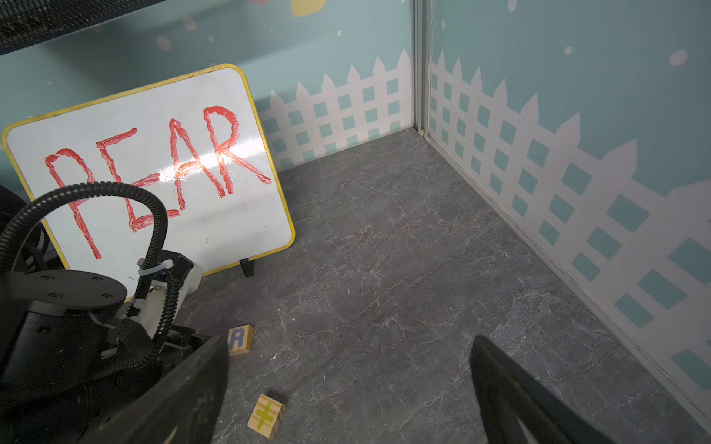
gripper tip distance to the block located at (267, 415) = 25.4 cm
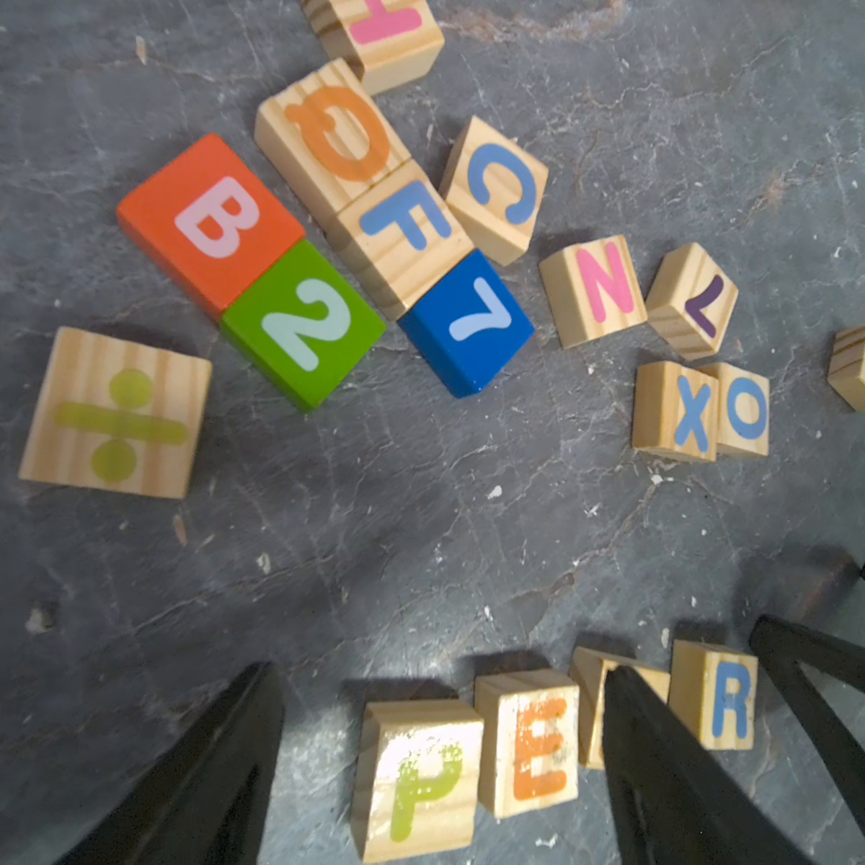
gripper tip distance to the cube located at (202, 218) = 11.1 cm
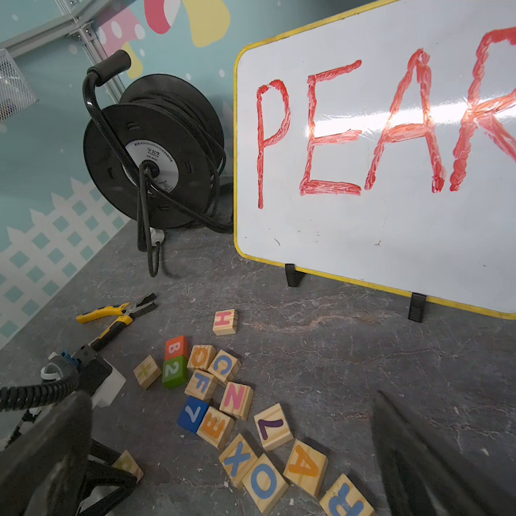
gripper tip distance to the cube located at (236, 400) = 24.9 cm
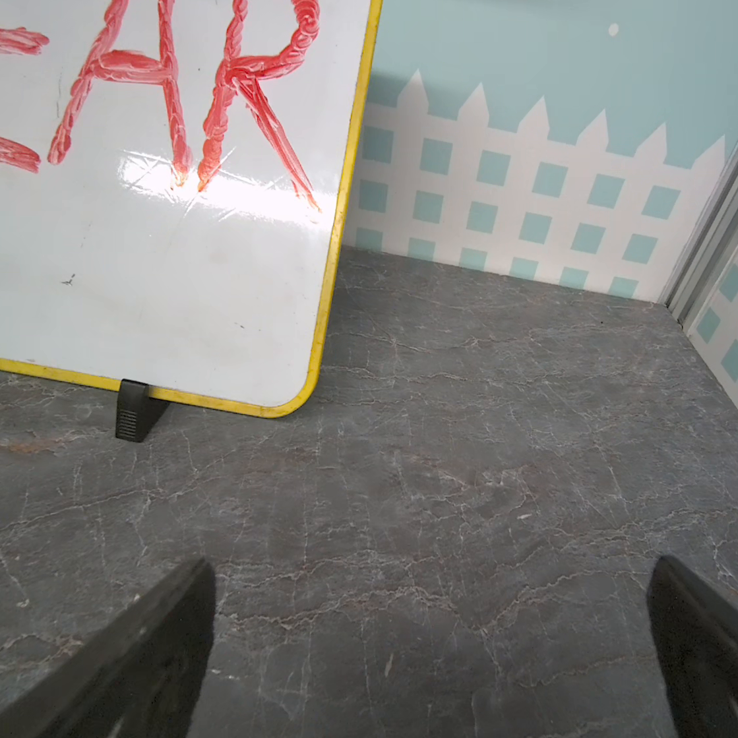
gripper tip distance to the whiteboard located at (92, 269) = 25.1 cm
